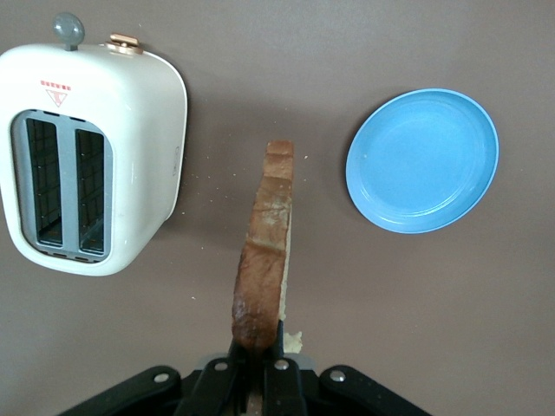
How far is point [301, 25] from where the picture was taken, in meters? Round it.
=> 0.40 m
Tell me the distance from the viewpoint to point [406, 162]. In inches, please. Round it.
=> 18 in
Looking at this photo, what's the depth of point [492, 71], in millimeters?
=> 417 mm
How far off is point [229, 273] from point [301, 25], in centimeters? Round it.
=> 37 cm
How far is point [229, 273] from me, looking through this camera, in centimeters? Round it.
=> 55 cm
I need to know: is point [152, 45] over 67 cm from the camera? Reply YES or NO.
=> NO
